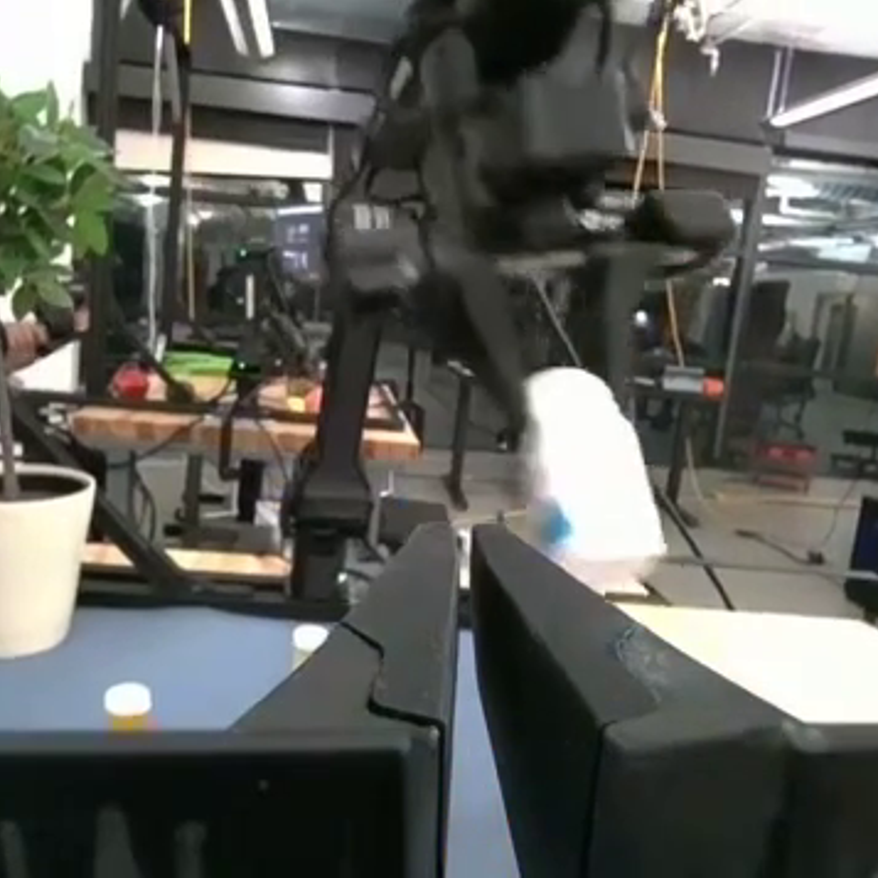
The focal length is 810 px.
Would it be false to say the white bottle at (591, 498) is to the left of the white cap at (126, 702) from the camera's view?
yes

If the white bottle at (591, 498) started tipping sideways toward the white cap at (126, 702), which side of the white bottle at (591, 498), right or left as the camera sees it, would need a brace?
left

